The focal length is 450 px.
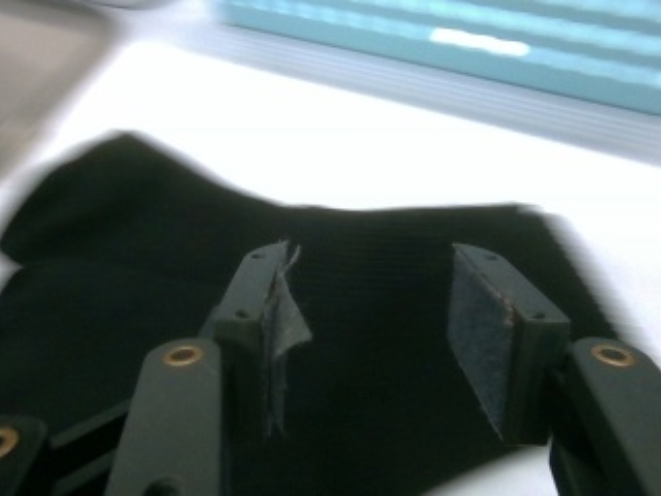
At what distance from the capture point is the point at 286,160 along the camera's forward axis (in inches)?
9.07

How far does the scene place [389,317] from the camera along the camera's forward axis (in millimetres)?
180

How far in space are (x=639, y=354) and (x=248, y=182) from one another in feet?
0.613

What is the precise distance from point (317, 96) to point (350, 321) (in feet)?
0.445

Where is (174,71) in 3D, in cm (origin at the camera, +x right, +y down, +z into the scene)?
(-9.5, -10.7, 27.1)

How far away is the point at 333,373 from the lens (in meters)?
0.170

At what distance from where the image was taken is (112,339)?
0.605 feet

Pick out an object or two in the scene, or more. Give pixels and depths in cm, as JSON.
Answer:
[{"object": "black fabric", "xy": [147, 269], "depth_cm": 19.9}]

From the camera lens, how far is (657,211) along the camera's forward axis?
0.654ft

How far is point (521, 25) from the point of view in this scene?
21.0 centimetres

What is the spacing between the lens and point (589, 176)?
21.1cm

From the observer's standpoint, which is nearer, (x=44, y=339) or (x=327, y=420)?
(x=327, y=420)

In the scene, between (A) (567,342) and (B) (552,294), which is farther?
(B) (552,294)

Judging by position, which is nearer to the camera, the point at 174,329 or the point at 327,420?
the point at 327,420

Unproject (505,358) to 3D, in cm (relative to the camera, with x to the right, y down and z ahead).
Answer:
(3.0, 1.9, 7.6)

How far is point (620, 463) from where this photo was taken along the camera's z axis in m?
0.050

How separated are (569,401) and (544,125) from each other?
19.7cm

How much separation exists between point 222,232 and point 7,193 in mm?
126
